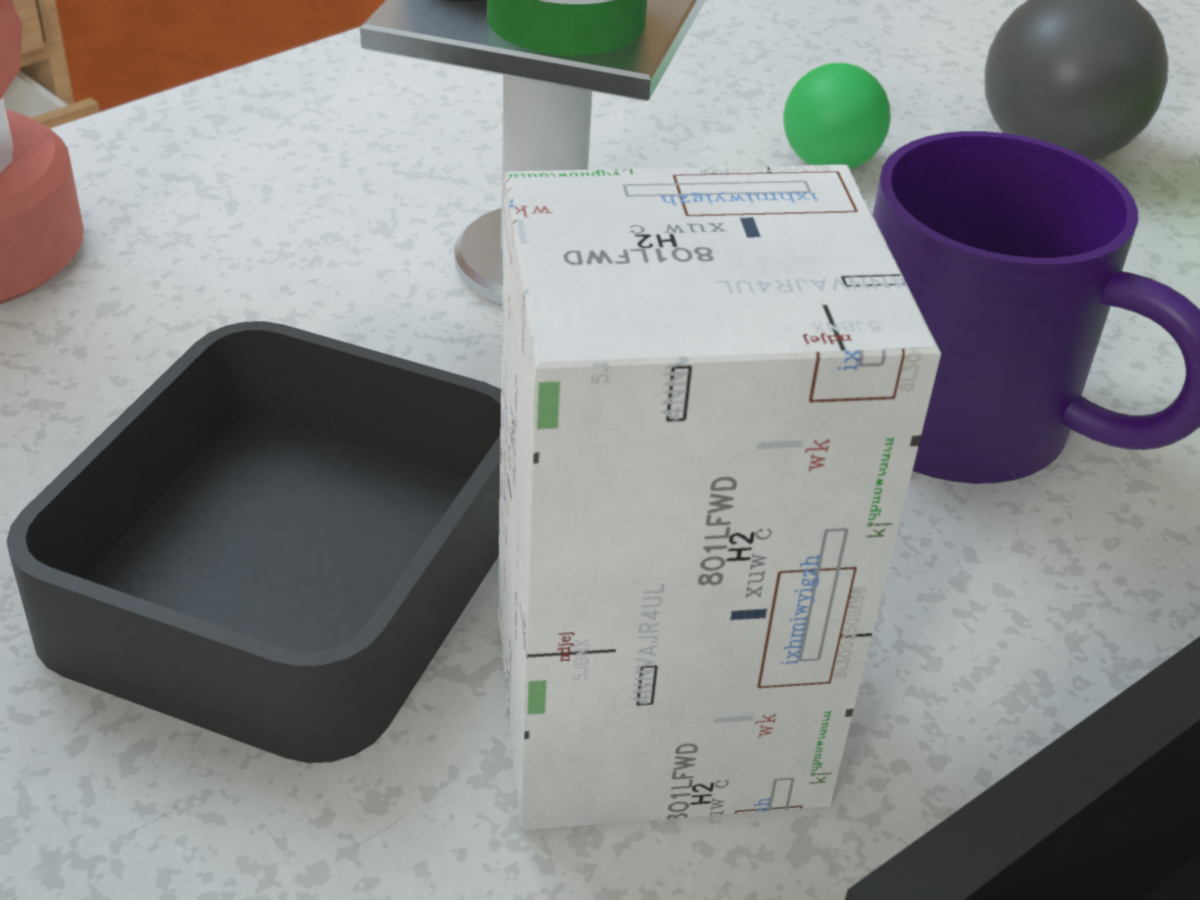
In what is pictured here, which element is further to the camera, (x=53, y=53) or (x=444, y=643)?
(x=53, y=53)

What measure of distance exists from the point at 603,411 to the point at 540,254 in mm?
36

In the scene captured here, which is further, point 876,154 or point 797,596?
point 876,154

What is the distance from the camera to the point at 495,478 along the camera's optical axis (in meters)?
0.392

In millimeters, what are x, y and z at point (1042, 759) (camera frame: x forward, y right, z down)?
(274, 79, 55)

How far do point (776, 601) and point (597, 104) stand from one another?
0.350m

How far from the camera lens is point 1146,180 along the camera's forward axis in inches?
23.17

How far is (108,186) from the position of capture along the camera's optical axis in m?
0.546

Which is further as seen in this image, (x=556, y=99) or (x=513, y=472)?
(x=556, y=99)

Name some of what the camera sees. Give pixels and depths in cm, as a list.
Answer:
- tray (268, 539): 40.9 cm

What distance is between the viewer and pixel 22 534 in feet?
1.188

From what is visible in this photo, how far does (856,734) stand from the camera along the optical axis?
0.373 metres

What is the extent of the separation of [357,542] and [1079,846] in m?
0.206

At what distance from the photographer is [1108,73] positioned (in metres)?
0.548

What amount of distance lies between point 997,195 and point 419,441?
0.617 feet

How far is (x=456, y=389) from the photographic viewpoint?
41.6 centimetres

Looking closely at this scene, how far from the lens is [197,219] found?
0.532 metres

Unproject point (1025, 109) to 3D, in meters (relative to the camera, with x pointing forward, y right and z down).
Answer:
(0.563, 0.156, -0.125)
